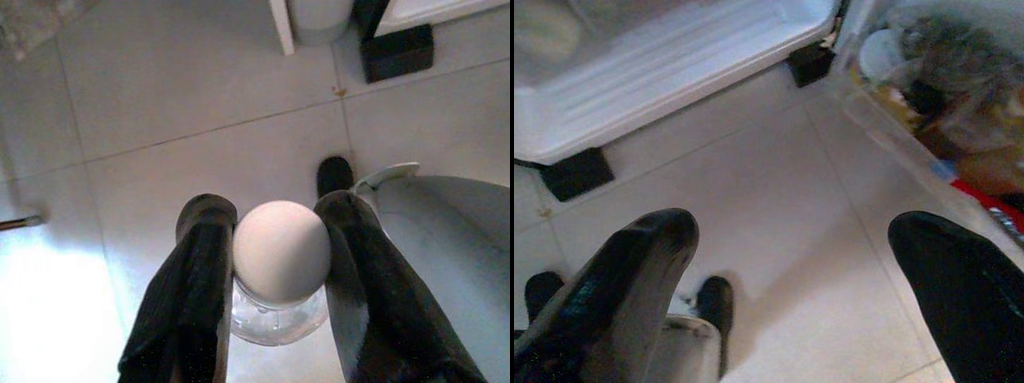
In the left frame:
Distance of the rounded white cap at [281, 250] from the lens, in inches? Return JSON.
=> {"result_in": 3.1}
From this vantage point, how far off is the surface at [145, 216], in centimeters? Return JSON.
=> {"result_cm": 71.3}
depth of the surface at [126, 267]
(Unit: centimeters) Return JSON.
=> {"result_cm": 73.6}
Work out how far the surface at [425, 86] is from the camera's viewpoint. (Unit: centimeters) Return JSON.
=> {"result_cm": 57.7}
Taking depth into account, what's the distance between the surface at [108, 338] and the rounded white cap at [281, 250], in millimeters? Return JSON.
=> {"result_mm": 859}
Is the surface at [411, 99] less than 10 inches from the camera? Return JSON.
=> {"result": false}
